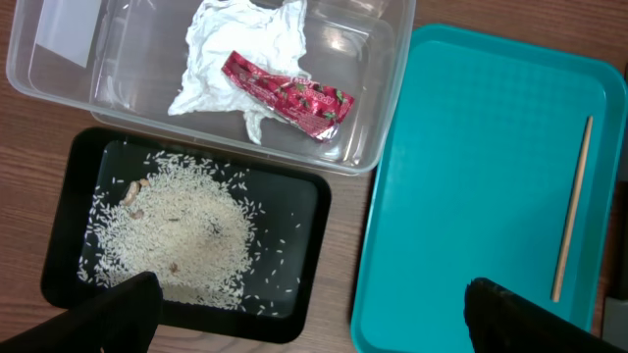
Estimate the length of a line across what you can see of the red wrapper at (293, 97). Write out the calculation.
Real span ≈ 13.2 cm
Opposite edges: (226, 64), (342, 122)
Apparent span = √((342 − 226)² + (122 − 64)²) = 130 px
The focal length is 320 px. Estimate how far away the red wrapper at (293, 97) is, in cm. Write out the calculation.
Distance = focal length × real span ÷ apparent span = 320 × 13.2 ÷ 130 = 32.5 cm
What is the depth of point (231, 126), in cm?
36.4
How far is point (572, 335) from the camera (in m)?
0.061
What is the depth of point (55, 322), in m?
0.063
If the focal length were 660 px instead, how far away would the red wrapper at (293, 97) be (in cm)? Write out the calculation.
Distance = focal length × real span ÷ apparent span = 660 × 13.2 ÷ 130 = 67.0 cm
